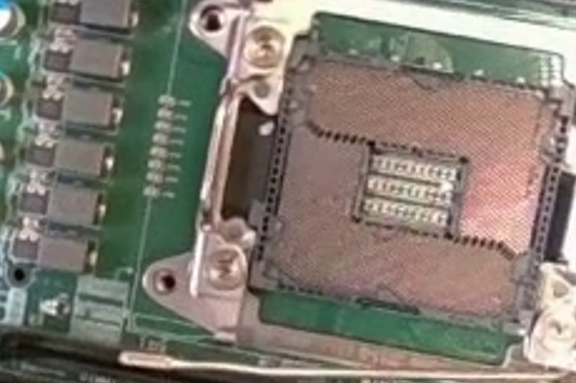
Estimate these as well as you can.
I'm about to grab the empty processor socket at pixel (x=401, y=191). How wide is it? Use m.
~0.058 m.
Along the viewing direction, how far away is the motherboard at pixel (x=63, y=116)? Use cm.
~20.6 cm.
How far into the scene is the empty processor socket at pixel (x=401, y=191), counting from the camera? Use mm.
~206 mm.
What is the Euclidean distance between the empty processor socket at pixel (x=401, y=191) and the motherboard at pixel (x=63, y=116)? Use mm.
~72 mm.
